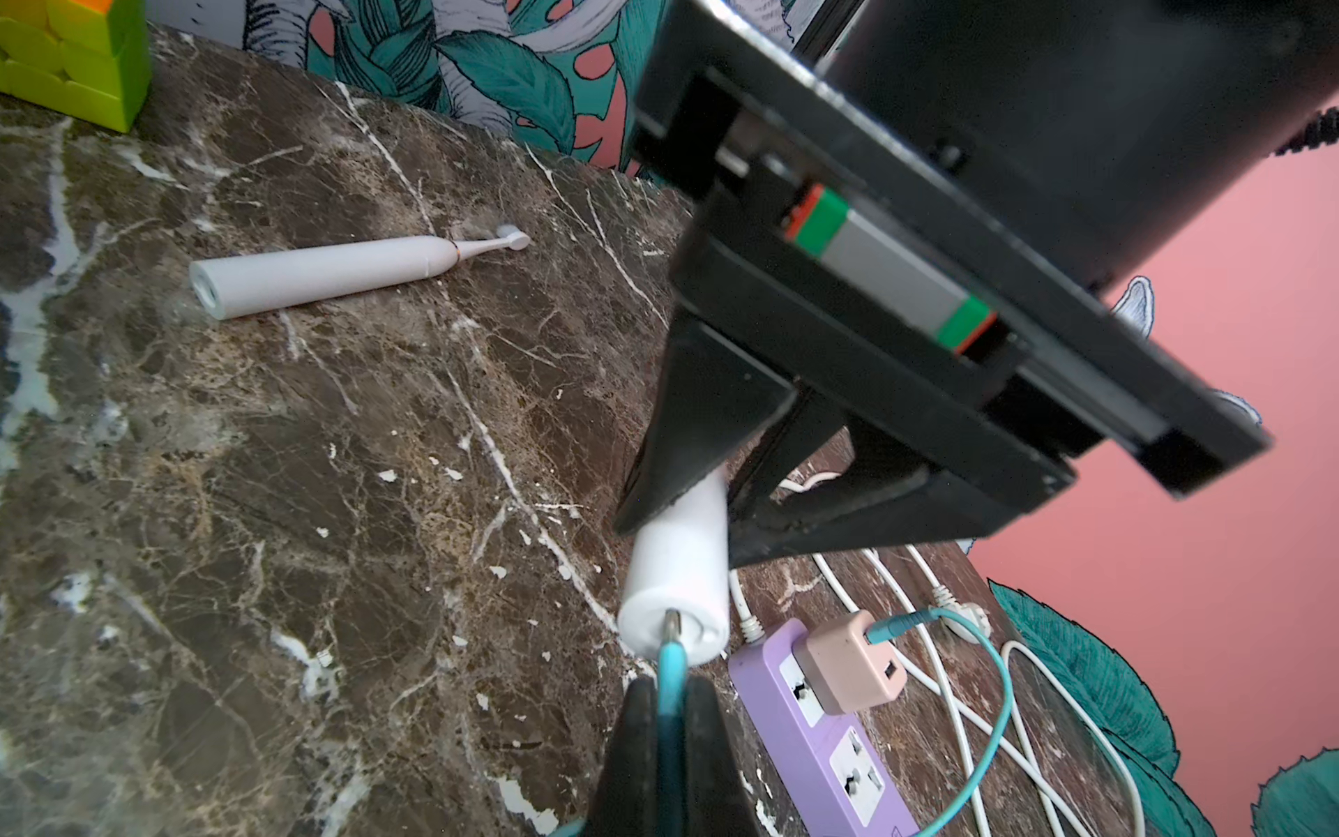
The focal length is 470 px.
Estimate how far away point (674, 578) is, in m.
0.100
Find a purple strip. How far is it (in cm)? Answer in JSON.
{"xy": [818, 733], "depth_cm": 26.0}
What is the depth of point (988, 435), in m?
0.068
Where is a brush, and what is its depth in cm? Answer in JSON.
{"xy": [677, 579], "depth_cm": 10.0}
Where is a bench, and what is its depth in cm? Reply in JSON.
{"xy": [291, 507], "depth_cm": 20.0}
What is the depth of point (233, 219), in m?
0.253
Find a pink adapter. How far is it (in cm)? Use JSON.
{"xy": [851, 664], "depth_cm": 25.1}
